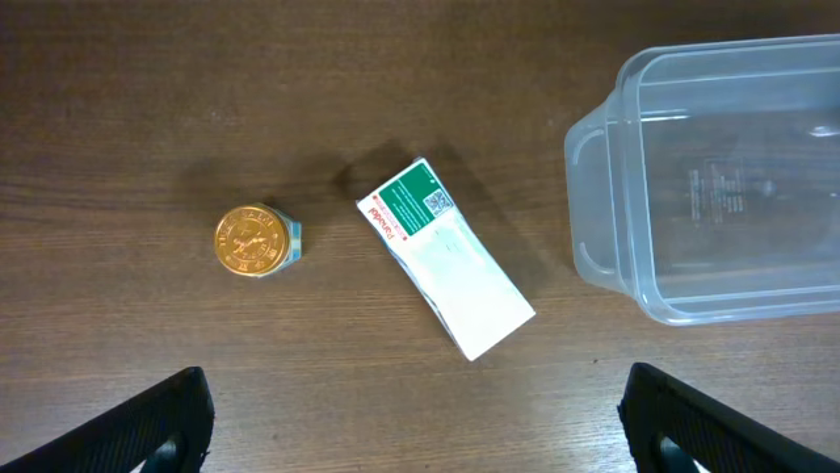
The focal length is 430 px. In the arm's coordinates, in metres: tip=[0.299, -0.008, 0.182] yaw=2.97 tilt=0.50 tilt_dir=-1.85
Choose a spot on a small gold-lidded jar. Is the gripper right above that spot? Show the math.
Small gold-lidded jar: pixel (252, 241)
Spot straight below the gripper: (403, 297)
Error right in the picture ~ -0.083 m
Error up in the picture ~ 0.036 m
Picture right, in the arm's axes = (cos(yaw), sin(yaw)) = (cos(2.97), sin(2.97)) = (-0.985, 0.171)
Picture up, in the arm's axes = (-sin(yaw), cos(yaw)) = (-0.171, -0.985)
Move = error right * picture right + error up * picture up = -0.083 * (-0.985, 0.171) + 0.036 * (-0.171, -0.985) = (0.076, -0.050) m
Target = tip + move = (0.299, -0.008) + (0.076, -0.050) = (0.375, -0.058) m
Length of the move = sqrt(0.076**2 + (-0.050)**2) = 0.091 m
Lined up (within 0.02 m)? 0.091 >= 0.02, so no
